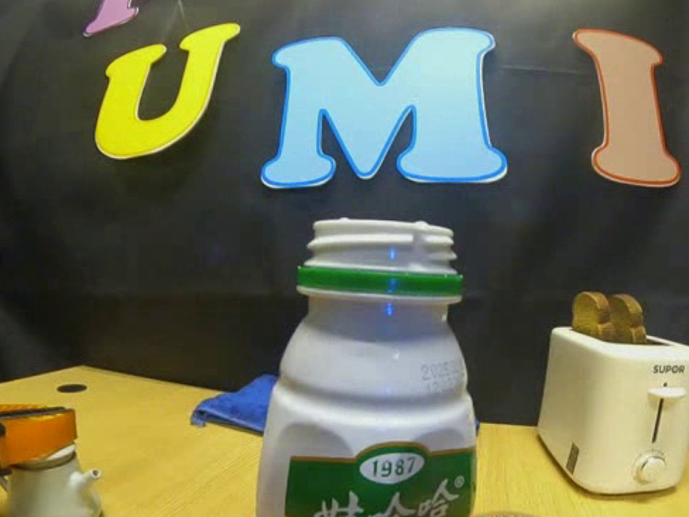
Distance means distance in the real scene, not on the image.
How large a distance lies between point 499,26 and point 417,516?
70.2cm

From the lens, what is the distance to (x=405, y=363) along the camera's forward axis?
0.083 meters

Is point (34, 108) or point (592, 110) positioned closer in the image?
point (592, 110)

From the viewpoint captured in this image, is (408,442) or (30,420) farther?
(30,420)

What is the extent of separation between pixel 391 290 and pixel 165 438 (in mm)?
484

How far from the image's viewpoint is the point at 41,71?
806 mm

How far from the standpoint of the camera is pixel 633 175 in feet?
1.672

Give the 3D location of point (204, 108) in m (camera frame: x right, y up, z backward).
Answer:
(-0.224, 0.284, -0.674)

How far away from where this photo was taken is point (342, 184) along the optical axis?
592 millimetres

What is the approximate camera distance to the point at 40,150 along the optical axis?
2.626 ft

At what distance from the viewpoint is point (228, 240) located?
0.641 metres

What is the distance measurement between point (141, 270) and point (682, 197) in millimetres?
825

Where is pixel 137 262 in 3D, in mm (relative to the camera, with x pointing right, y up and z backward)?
(-341, 4, -693)

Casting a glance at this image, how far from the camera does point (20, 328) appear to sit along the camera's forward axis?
0.746 m

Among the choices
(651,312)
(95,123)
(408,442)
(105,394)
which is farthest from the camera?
(95,123)

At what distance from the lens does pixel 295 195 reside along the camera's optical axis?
610 millimetres

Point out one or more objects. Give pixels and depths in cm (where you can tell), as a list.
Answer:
- water bottle [367, 479]
- teapot [54, 496]: 22.6 cm
- toaster [621, 408]: 30.4 cm

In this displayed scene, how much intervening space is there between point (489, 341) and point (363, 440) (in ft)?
1.649
